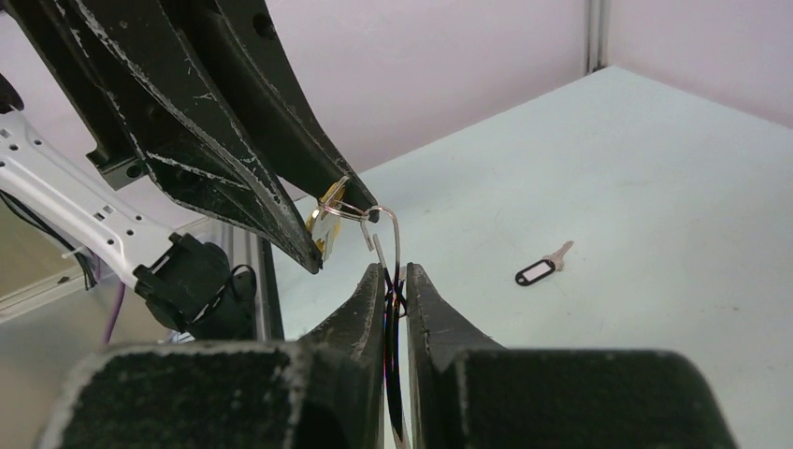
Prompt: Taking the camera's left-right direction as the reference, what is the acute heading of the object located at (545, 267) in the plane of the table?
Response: About 24°

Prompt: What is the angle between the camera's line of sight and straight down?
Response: About 50°

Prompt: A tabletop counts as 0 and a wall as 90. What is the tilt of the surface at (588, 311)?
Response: About 0°

